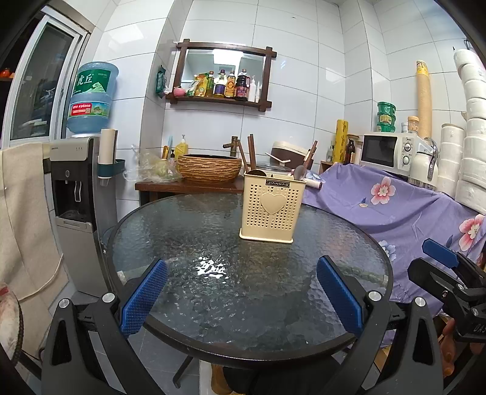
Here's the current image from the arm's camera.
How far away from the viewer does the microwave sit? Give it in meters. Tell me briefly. Roughly 0.829 m from the viewpoint.
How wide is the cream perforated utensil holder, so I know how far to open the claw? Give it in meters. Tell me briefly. Looks like 0.129 m.
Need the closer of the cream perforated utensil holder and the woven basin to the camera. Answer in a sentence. The cream perforated utensil holder is in front.
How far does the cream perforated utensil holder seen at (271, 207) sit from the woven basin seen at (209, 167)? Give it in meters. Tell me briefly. Roughly 0.610 m in a straight line.
